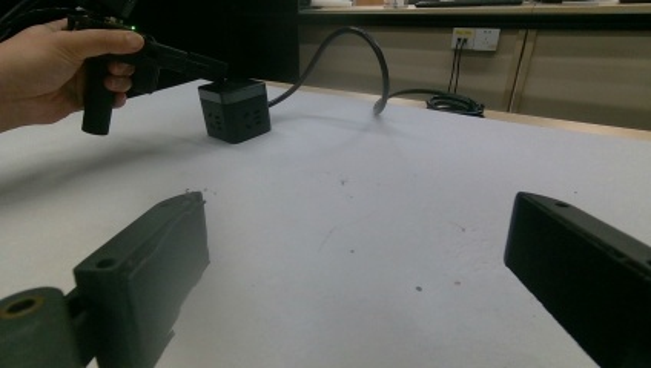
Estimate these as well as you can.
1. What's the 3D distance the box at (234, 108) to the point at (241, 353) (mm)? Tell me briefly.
Roughly 259 millimeters in a straight line.
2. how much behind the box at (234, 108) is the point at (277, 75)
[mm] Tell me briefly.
Roughly 1023 millimeters.
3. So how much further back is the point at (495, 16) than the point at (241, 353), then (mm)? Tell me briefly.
by 1074 millimeters
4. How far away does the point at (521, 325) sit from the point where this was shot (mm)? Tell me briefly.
Estimated at 159 millimeters.
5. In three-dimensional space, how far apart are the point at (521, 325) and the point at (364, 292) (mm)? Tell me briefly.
~77 millimeters
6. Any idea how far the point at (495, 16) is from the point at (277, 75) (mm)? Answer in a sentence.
The distance is about 859 millimeters.
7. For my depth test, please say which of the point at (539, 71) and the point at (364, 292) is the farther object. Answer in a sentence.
That would be the point at (539, 71).
